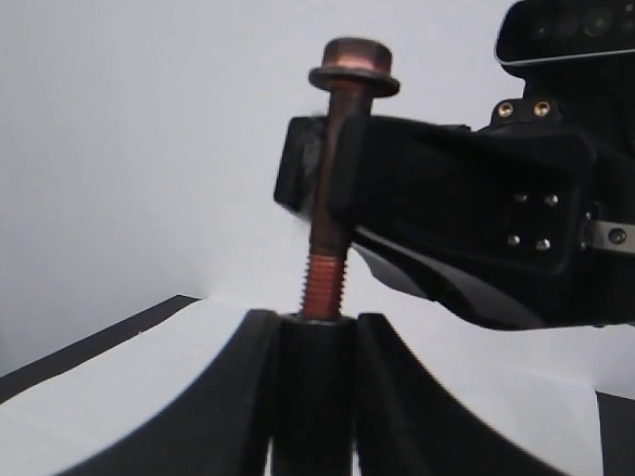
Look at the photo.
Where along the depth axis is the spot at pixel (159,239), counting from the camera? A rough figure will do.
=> Roughly 94 centimeters.
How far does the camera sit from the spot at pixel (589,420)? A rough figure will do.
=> Roughly 62 centimeters.
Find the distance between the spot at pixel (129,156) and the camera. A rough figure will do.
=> Roughly 92 centimeters.
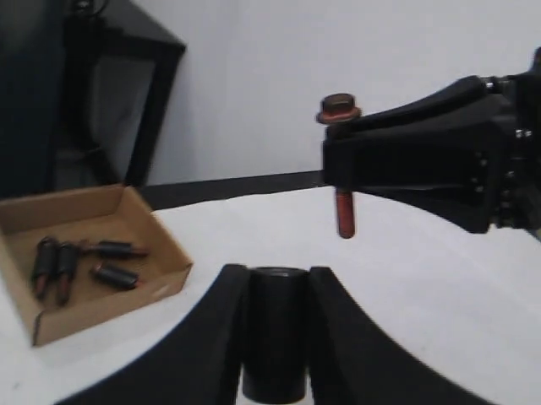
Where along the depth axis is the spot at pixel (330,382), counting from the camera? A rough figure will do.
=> Roughly 8 centimeters.
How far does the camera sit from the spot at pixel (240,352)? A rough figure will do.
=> Roughly 11 centimeters.
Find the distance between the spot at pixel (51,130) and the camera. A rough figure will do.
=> Roughly 110 centimeters.
